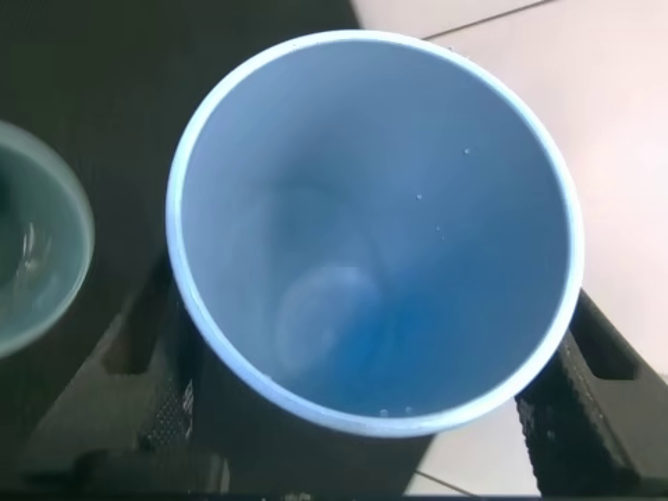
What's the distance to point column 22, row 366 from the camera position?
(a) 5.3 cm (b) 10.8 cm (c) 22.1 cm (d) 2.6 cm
c
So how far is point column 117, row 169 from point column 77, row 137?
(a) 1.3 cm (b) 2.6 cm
b
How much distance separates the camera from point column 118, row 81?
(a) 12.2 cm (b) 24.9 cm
b
